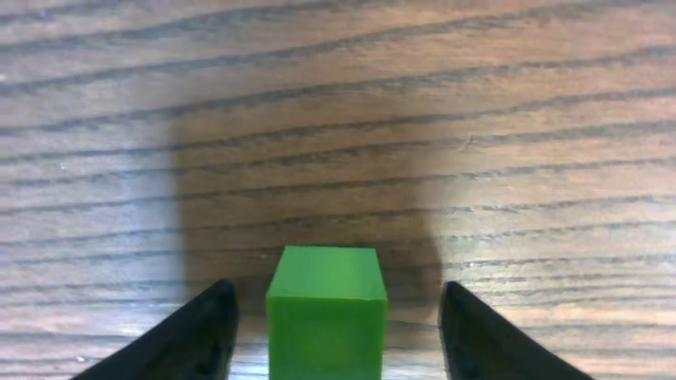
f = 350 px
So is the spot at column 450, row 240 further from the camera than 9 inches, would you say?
no
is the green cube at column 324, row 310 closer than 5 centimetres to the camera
no
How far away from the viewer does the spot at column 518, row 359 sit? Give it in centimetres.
6.3 centimetres, roughly.
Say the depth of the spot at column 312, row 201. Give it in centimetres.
Its depth is about 10.2 centimetres.
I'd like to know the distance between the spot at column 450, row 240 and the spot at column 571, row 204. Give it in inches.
1.5 inches
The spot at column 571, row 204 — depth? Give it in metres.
I'd say 0.102 metres.
